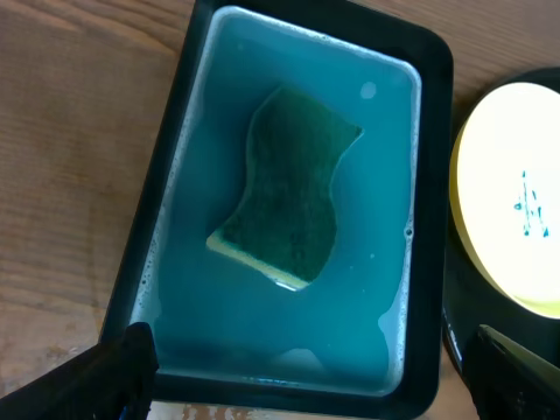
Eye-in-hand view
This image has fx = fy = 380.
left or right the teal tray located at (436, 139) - right
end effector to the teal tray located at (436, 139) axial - 8.1in
